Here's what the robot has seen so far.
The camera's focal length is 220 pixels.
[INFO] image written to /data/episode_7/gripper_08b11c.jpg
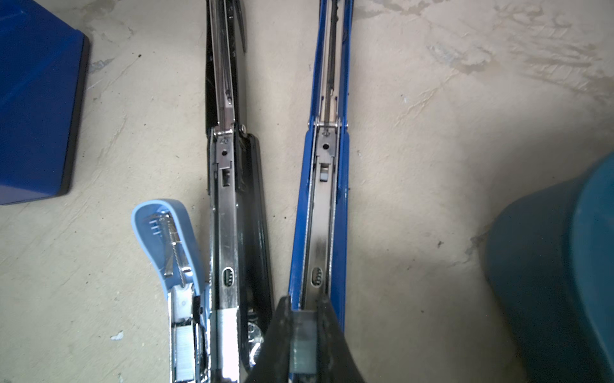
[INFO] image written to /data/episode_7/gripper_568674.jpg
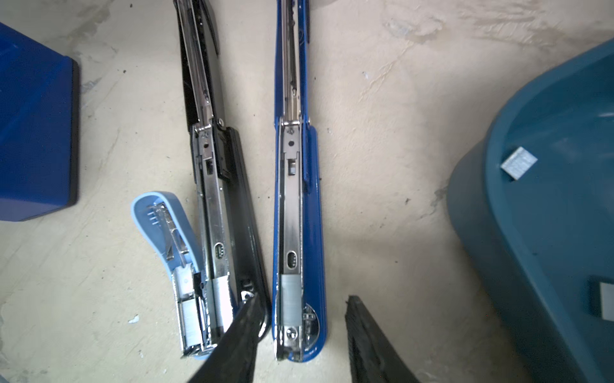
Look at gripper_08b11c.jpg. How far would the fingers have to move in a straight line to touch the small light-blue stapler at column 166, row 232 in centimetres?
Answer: 9.6 centimeters.
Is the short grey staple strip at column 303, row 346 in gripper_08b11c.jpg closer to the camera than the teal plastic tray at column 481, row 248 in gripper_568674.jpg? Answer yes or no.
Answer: Yes.
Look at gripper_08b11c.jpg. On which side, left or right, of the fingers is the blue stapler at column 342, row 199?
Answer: Right.
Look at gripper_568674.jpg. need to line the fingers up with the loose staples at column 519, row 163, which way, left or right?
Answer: Right.
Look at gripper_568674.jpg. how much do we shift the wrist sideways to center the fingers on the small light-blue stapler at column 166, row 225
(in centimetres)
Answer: Left 9.5 centimeters.
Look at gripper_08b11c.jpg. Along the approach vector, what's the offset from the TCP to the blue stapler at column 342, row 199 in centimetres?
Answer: 5.3 centimeters.
